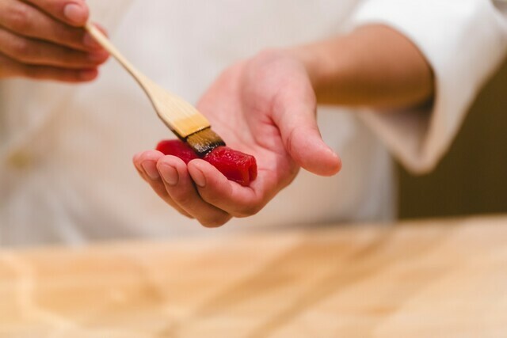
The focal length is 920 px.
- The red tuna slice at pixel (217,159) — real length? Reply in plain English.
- That's around 6.9 cm.
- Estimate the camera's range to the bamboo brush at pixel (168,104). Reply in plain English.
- Its depth is about 69.0 cm.
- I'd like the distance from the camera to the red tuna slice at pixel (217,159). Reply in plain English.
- The red tuna slice at pixel (217,159) sits about 63.5 cm away.
